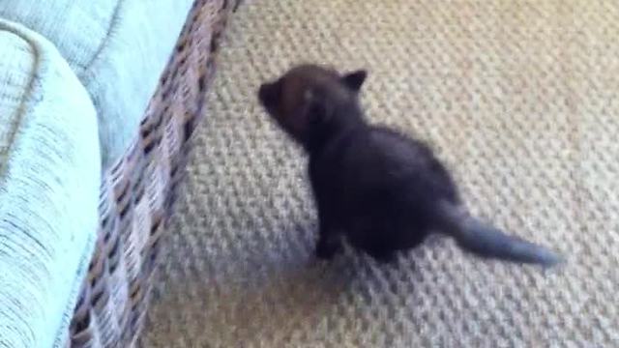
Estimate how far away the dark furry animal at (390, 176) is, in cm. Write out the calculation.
Edges: (260, 86), (558, 261)
True span: about 40.0 cm
Apparent span = sqrt((558 - 260)^2 + (261 - 86)^2) = 346 px
Focal length: about 980 px
Distance = focal length * true span / apparent span = 980 * 40.0 / 346 = 113.3 cm
